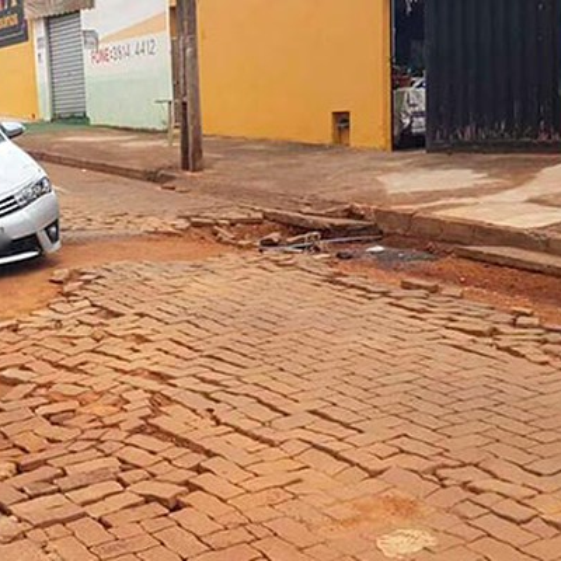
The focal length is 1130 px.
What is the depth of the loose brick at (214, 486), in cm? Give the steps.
Endpoints: (196, 476), (238, 496)
True span ≈ 18.8 cm
Span in pixels = √((238 - 196)² + (496 - 476)²) = 47 px
Depth = focal length · true span / span in pixels = 1130 · 18.8 / 47 = 452.0 cm
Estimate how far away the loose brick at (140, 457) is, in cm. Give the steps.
Endpoints: (118, 450), (155, 463)
True span ≈ 17.2 cm
Span in pixels = √((155 - 118)² + (463 - 450)²) = 39 px
Depth = focal length · true span / span in pixels = 1130 · 17.2 / 39 = 498.4 cm
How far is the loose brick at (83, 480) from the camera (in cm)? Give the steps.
Endpoints: (58, 485), (118, 472)
True span ≈ 25.7 cm
Span in pixels = √((118 - 58)² + (485 - 472)²) = 61 px
Depth = focal length · true span / span in pixels = 1130 · 25.7 / 61 = 476.1 cm
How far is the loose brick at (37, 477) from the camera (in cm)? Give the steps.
Endpoints: (6, 482), (61, 470)
True span ≈ 23.9 cm
Span in pixels = √((61 - 6)² + (482 - 470)²) = 56 px
Depth = focal length · true span / span in pixels = 1130 · 23.9 / 56 = 482.3 cm
